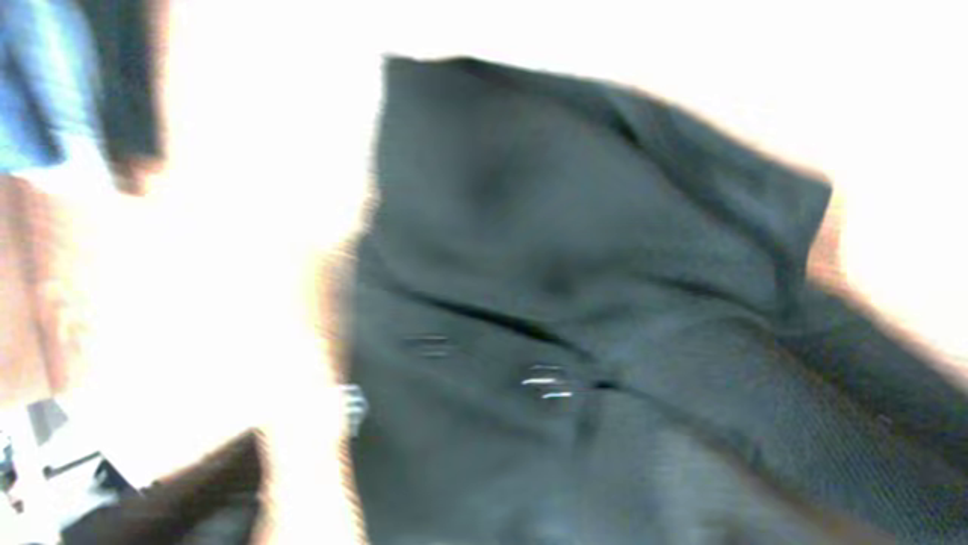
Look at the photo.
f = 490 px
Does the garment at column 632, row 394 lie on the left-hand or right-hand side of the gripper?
right
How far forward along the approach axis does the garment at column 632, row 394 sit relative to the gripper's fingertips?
6.7 centimeters
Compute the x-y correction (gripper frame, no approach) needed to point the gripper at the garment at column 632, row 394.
right: 5.4 centimeters, then down: 4.0 centimeters
